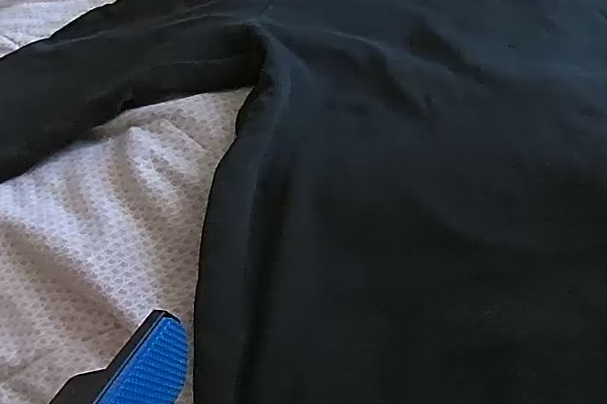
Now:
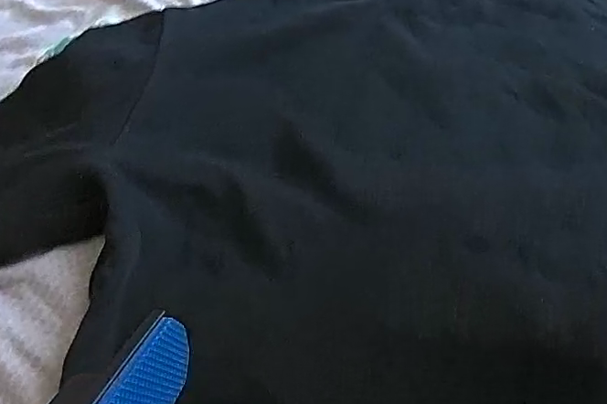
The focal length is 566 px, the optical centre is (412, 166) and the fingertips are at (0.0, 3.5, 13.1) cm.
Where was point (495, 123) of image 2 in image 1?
[593, 34]
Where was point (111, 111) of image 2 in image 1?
out of view
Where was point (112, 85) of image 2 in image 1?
out of view
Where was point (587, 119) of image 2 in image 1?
out of view
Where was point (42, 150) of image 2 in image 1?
[188, 18]
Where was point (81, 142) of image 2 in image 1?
[229, 11]
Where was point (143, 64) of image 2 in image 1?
out of view
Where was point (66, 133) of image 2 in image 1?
[210, 6]
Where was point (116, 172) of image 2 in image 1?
[268, 33]
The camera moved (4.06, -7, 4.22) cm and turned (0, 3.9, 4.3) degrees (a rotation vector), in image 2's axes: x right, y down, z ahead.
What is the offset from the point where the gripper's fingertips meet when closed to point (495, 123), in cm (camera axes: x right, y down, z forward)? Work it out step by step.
Same point in image 1: (593, 34)
Lens distortion: too large to triangulate
Depth by eye: about 30.8 cm
Right of the camera = (x - centre x) * depth / focal length = (495 - 412) * 30.8 / 566 = 4.5 cm
Down from the camera = (y - centre y) * depth / focal length = (123 - 166) * 30.8 / 566 = -2.3 cm
From the fingertips = (right, down, depth) - fingertips = (4.5, -2.3, 30.8) - (0.0, 3.5, 13.1) = (4.5, -5.8, 17.7) cm
Between the fingers? no
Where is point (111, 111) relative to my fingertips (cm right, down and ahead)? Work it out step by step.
Same point in image 1: out of view, so can't triangulate
Depth by eye: about 29.0 cm
Right of the camera: about -17.2 cm
Down from the camera: about -3.2 cm
From the fingertips = (right, down, depth) - fingertips = (-17.2, -3.2, 29.0) - (0.0, 3.5, 13.1) = (-17.2, -6.7, 15.9) cm
Between the fingers? no
